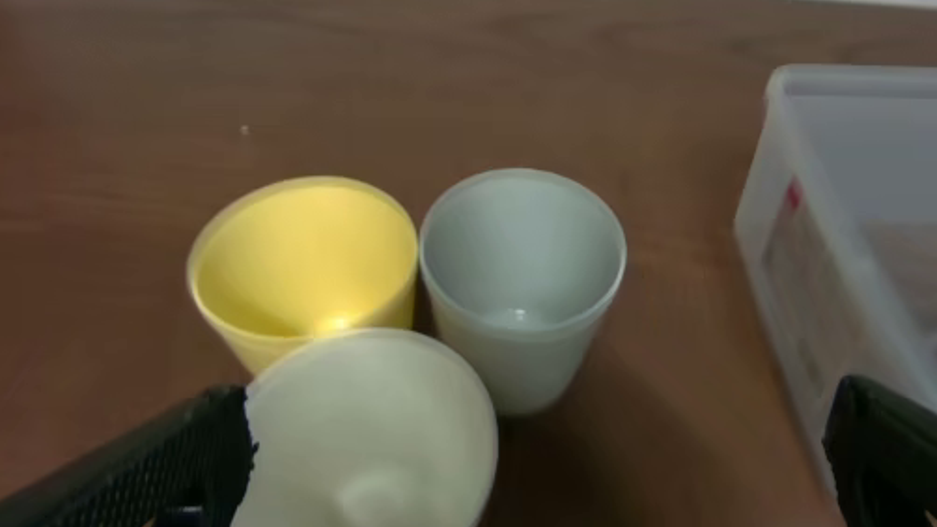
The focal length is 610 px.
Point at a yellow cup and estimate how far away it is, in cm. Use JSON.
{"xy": [305, 253], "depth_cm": 25.2}
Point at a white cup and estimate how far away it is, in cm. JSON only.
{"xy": [519, 240], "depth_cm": 26.8}
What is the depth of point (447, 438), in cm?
19.4
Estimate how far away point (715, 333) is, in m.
0.296
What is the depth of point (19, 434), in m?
0.241
